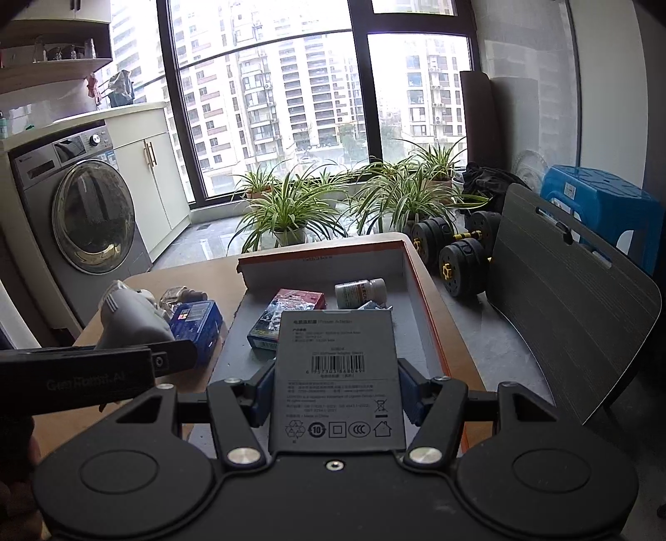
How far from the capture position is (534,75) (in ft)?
2.915

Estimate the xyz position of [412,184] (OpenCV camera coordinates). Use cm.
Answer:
(32.3, -45.6, 123.1)

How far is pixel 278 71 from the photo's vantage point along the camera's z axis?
152.3 cm

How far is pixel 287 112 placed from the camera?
1.683 m

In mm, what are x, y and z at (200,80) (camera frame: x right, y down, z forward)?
(-891, -1397, 1540)

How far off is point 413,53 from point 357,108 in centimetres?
51.4

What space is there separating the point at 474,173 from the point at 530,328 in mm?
842

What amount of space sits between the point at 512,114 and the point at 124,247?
1.975m

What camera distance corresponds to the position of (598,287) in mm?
447

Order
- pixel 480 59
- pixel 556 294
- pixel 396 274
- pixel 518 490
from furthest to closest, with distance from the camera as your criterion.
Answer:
pixel 480 59 → pixel 556 294 → pixel 396 274 → pixel 518 490

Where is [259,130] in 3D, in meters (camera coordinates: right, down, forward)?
(-0.490, -1.039, 1.752)

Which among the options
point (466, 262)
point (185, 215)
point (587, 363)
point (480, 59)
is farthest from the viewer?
point (185, 215)

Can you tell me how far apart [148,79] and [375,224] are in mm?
1939

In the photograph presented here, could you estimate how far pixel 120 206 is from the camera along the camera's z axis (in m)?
1.157

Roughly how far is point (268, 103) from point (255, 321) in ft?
5.884

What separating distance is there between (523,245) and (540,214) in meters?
0.109

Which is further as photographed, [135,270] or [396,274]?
[135,270]

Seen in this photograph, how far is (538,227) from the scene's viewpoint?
2.094ft

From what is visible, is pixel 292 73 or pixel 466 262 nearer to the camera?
pixel 466 262

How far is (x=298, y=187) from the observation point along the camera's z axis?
4.513 feet

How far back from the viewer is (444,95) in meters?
1.524

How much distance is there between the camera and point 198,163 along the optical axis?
188.0 centimetres

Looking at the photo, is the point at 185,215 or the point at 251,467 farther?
the point at 185,215
